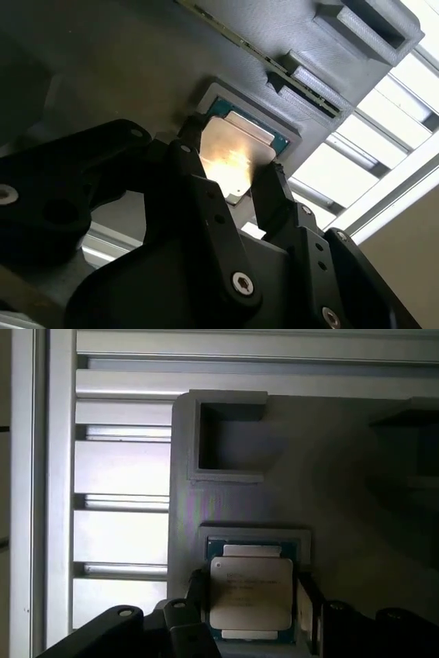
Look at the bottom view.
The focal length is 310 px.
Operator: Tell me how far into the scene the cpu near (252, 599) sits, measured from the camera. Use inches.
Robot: approximately 6.2 in
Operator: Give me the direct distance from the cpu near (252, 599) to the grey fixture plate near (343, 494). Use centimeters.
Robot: approximately 7.4 cm
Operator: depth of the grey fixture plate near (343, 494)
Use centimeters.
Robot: approximately 16.5 cm
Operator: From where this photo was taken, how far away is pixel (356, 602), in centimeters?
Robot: approximately 17.0 cm
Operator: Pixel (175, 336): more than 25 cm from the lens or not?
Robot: no
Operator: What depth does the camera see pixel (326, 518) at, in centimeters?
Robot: approximately 16.6 cm
